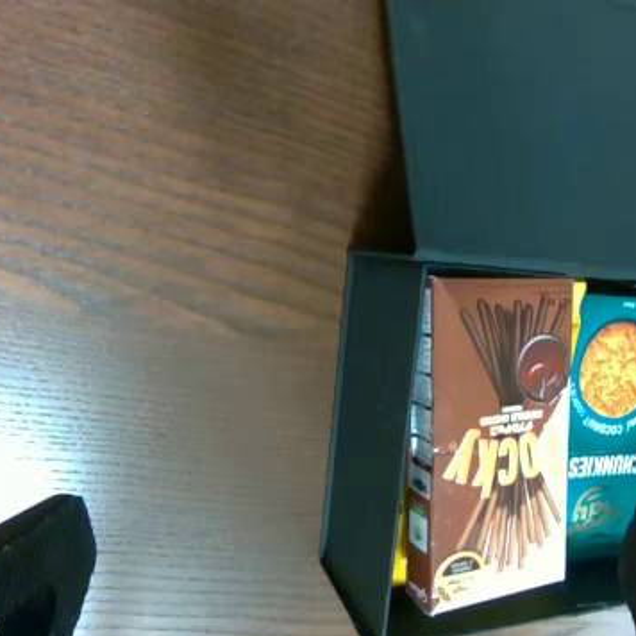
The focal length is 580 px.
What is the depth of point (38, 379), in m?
0.269
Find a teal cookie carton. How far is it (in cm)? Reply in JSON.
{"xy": [627, 322], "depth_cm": 33.3}
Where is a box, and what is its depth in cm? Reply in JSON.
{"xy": [565, 181], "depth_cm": 27.9}
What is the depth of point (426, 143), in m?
0.255
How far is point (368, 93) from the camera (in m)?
0.303
